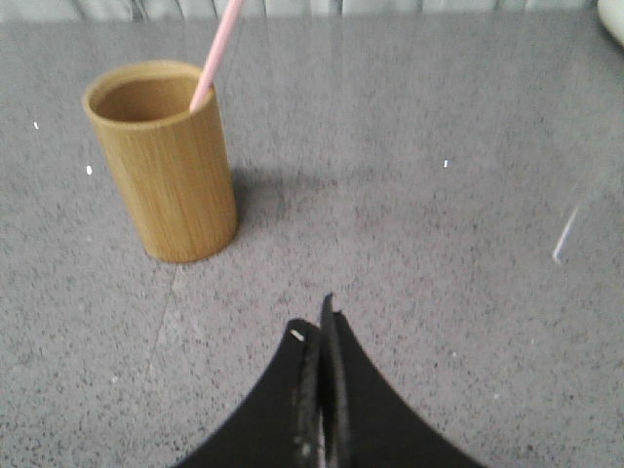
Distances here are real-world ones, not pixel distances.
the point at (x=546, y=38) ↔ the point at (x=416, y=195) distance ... 35 cm
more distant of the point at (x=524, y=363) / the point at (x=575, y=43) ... The point at (x=575, y=43)
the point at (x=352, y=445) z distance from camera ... 7 cm
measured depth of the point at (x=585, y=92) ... 53 cm
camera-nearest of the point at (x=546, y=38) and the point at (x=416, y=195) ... The point at (x=416, y=195)
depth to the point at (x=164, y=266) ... 37 cm
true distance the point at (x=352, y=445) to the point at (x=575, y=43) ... 68 cm
